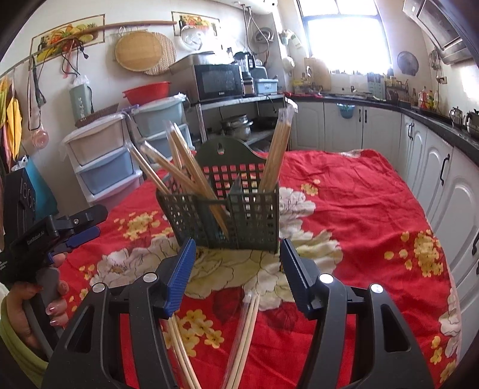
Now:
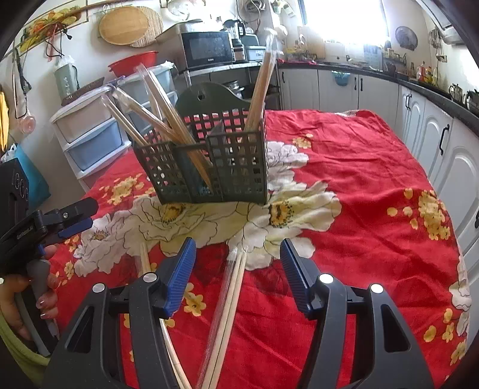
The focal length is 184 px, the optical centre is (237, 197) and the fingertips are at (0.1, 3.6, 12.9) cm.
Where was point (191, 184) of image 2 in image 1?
[209, 232]
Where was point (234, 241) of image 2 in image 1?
[249, 285]
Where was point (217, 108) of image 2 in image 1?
[235, 162]
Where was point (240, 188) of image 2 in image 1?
[254, 238]
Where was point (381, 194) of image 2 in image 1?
[380, 239]
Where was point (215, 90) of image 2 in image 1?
[233, 144]
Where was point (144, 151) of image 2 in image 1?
[166, 199]
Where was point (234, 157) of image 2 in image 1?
[251, 212]
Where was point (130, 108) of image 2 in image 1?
[156, 161]
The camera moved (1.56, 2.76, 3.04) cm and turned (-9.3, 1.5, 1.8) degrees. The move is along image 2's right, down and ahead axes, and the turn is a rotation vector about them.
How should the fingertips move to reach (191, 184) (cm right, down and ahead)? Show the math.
Match in image 1: (209, 232)
Lens distortion: small
Without the rotation = (209, 232) rotated by (9.3, -1.5, -1.8) degrees = (205, 203)
Parallax in y = 203 - 184 = 19 px
Pixels from centre = 203 - 197 = 6 px
Depth = (focal length * move down - pixels from centre * move ahead) / parallax = (184 * 2.76 - 6 * 3.04) / 19 = (507.84 - 18.24) / 19 = 489.6 / 19 = 25.8 cm
Right of the camera ≈ -6.6 cm
Down from the camera ≈ -1.8 cm
Offset = (right, down, depth) - fingertips = (-6.6, -1.8, 25.8) - (0.1, 3.6, 12.9) = (-6.7, -5.4, 12.9) cm
Would closing now pinch that exact spot? no
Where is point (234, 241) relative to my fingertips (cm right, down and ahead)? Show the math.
Match in image 1: (249, 285)
Lens distortion: too large to triangulate
Depth ≈ 20.4 cm
Right of the camera = (x - centre x) * depth / focal length = (234 - 237) * 20.4 / 184 = -0.3 cm
Down from the camera = (y - centre y) * depth / focal length = (241 - 197) * 20.4 / 184 = 4.9 cm
Offset = (right, down, depth) - fingertips = (-0.3, 4.9, 20.4) - (0.1, 3.6, 12.9) = (-0.4, 1.3, 7.5) cm
Would closing now pinch that exact spot? no
